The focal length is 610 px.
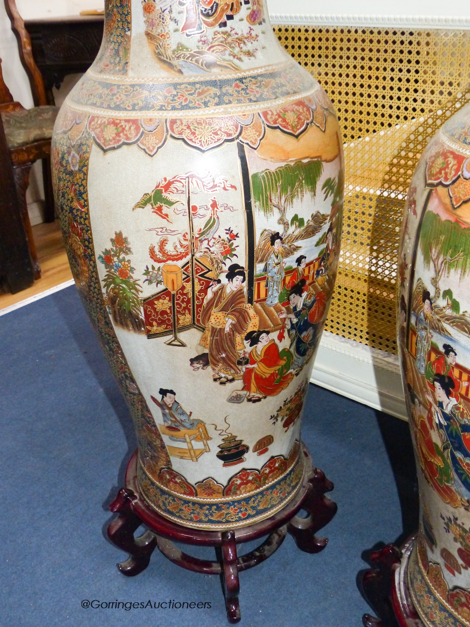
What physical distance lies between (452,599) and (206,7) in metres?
1.03

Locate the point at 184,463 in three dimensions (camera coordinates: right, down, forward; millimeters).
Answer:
(-102, 304, 1229)

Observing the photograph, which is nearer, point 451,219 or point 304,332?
point 451,219

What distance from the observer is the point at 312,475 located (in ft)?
4.54

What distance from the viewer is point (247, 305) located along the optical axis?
999 mm

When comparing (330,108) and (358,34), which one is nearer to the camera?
(330,108)

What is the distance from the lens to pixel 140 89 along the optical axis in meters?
0.93

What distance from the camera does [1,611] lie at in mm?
1315

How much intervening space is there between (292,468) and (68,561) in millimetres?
569

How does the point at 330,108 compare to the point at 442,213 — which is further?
the point at 330,108

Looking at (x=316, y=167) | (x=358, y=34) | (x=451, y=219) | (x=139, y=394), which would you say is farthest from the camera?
(x=358, y=34)

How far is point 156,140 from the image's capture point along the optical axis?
900mm

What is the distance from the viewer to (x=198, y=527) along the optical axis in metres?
1.29

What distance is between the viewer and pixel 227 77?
94 centimetres

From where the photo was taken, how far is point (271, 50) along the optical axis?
100 cm

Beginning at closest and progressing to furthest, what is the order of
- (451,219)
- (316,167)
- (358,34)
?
(451,219)
(316,167)
(358,34)

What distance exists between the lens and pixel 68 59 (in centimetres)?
310

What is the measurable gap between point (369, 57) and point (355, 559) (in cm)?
115

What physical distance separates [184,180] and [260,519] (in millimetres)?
765

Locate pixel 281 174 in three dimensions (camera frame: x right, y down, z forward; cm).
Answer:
(7, -21, 93)

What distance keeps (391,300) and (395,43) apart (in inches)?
25.2

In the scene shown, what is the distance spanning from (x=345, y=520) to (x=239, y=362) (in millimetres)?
641

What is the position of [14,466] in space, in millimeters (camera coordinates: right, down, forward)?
(-616, 429, 1704)
